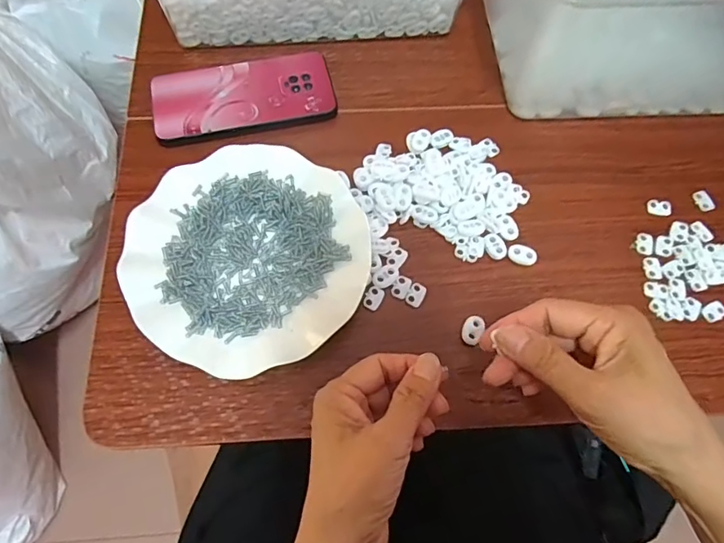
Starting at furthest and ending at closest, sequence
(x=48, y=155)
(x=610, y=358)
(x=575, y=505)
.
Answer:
(x=48, y=155) > (x=575, y=505) > (x=610, y=358)

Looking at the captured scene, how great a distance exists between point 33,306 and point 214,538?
18.75 inches

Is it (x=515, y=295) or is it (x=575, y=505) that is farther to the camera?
(x=575, y=505)

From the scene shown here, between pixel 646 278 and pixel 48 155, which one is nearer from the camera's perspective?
pixel 646 278

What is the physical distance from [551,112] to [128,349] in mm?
419

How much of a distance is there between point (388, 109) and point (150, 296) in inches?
10.73

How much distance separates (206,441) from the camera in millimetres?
347

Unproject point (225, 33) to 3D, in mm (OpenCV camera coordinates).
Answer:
(-132, -229, 475)

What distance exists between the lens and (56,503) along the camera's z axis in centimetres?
75.2

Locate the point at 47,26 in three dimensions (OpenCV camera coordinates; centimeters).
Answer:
(-48.5, -37.7, 74.7)

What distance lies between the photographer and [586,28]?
476mm

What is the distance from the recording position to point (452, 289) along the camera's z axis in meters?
0.400

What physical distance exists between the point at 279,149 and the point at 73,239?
0.442 m

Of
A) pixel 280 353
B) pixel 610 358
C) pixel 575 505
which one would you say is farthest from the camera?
pixel 575 505

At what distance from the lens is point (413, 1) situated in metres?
0.467

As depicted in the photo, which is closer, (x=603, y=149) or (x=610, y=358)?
(x=610, y=358)

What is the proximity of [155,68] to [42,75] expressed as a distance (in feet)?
0.905

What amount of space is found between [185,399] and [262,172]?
7.47 inches

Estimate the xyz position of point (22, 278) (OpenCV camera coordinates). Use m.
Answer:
(-0.462, 0.010, 0.658)

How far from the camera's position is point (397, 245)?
40.7 centimetres

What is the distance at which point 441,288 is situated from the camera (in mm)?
398

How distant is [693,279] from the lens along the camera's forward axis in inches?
16.07

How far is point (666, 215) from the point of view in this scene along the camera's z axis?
1.414 ft
